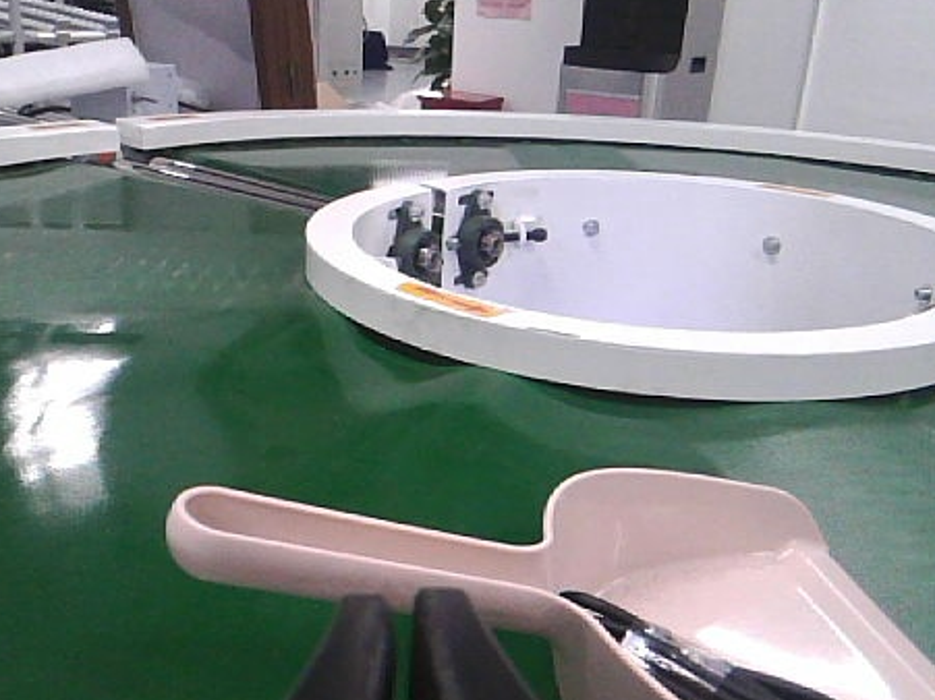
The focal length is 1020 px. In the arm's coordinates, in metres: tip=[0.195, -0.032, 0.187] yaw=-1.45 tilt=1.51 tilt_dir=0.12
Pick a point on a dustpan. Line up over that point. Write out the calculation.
Dustpan: at (888, 688)
Spot straight below the gripper: (403, 659)
Gap right in the picture ≈ 0.187 m
Gap up in the picture ≈ 0.201 m (measured in the arm's xy plane; from this camera angle, the point appears below the landing spot)
Picture right, in the arm's axes = (cos(yaw), sin(yaw)) = (cos(-1.45), sin(-1.45)) = (0.121, -0.993)
Picture up, in the arm's axes = (-sin(yaw), cos(yaw)) = (0.993, 0.121)
Move = gap right × picture right + gap up × picture up = 0.187 × (0.121, -0.993) + 0.201 × (0.993, 0.121) = (0.222, -0.161) m
Target = tip + move = (0.195, -0.032) + (0.222, -0.161) = (0.417, -0.193) m
Length of the move = √(0.222² + (-0.161)²) = 0.274 m
Lined up before moving (within 0.02 m)? 0.274 ≥ 0.02, so no
